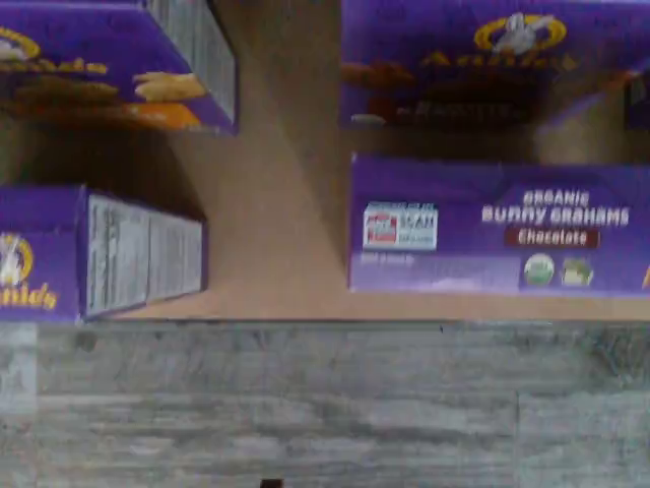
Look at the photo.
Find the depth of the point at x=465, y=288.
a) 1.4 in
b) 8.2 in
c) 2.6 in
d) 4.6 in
b
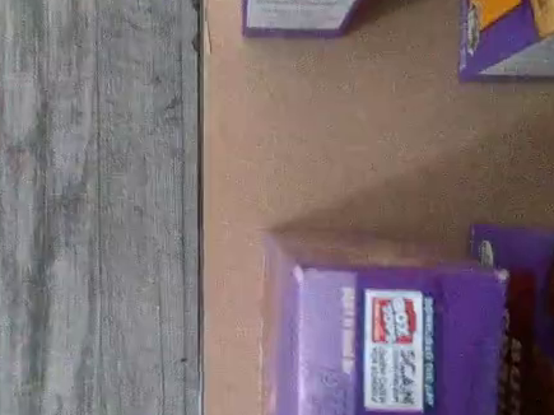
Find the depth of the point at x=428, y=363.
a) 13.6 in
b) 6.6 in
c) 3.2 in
b
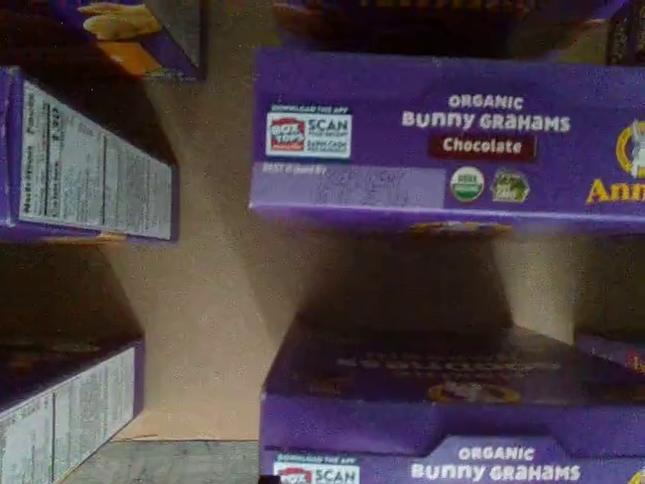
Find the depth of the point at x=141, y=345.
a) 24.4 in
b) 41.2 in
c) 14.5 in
c
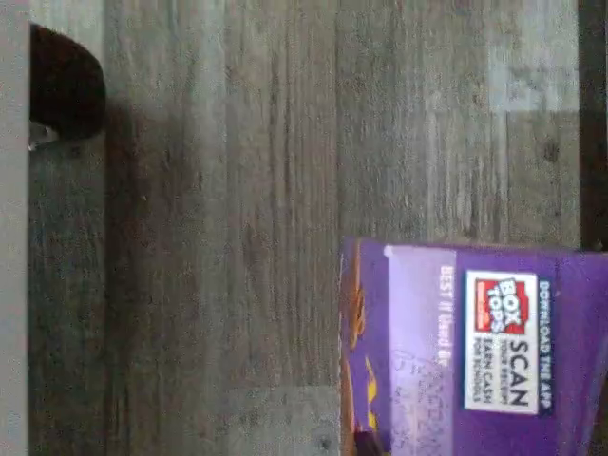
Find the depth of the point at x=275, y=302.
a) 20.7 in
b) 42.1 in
a
